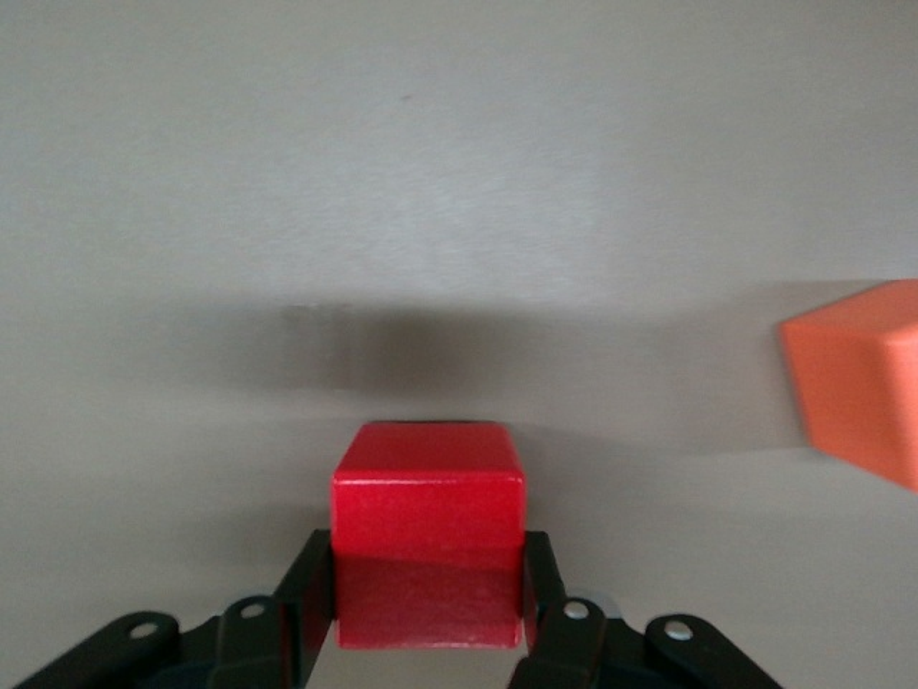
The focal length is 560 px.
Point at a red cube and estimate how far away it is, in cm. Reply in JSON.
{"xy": [428, 495], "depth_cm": 14.2}
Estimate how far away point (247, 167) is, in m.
0.17
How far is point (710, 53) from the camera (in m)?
0.18
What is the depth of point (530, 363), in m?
0.19
